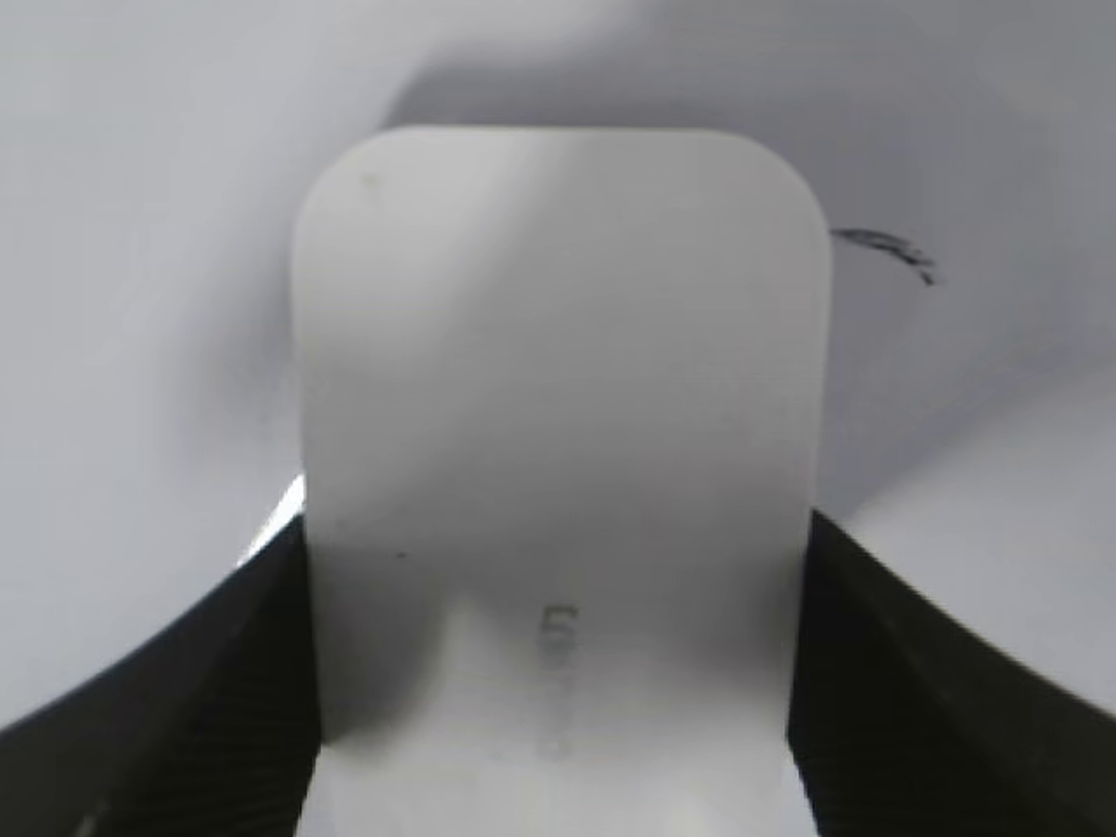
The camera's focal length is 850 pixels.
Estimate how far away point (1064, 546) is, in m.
0.145
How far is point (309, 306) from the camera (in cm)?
9.9
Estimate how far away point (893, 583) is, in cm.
9.5
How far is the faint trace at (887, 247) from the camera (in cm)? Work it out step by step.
Physical size ≈ 1.6 cm
Edges: (847, 227), (937, 273)
Size in the image = √((937 - 847)² + (273 - 227)²) = 101 px
Distance = focal length · physical size / size in the image = 850 · 1.6 / 101 = 13.5 cm
